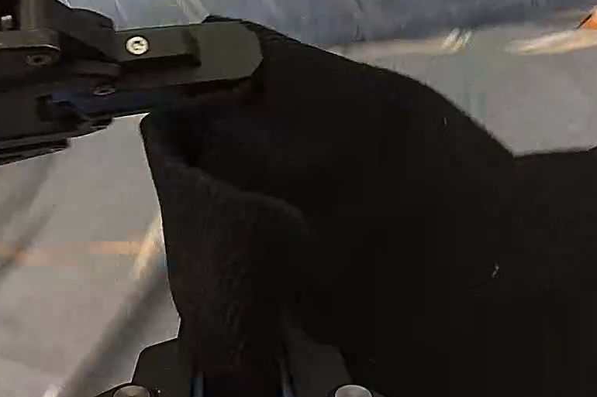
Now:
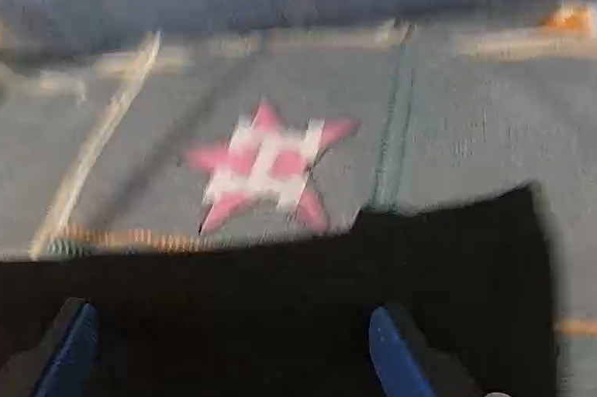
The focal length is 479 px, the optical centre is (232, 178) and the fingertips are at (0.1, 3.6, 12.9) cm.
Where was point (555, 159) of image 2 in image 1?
out of view
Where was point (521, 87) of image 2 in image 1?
[570, 74]
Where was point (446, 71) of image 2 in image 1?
[506, 67]
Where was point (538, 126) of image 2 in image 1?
[589, 105]
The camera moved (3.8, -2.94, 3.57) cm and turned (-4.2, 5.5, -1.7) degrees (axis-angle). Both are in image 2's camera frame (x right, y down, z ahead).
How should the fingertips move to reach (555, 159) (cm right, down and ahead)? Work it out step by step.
In image 1: out of view, so can't triangulate
Depth by eye ≈ 19.8 cm
Right of the camera ≈ 16.0 cm
Down from the camera ≈ -1.0 cm
From the fingertips = (right, down, depth) − fingertips = (16.0, -1.0, 19.8) − (0.1, 3.6, 12.9) = (15.9, -4.6, 6.9) cm
Between the fingers? no
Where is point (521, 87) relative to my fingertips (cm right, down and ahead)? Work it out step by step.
In image 1: (570, 74)
Lens distortion: too large to triangulate
Depth by eye ≈ 23.7 cm
Right of the camera ≈ 16.7 cm
Down from the camera ≈ -5.3 cm
From the fingertips = (right, down, depth) − fingertips = (16.7, -5.3, 23.7) − (0.1, 3.6, 12.9) = (16.6, -8.9, 10.8) cm
Between the fingers? no
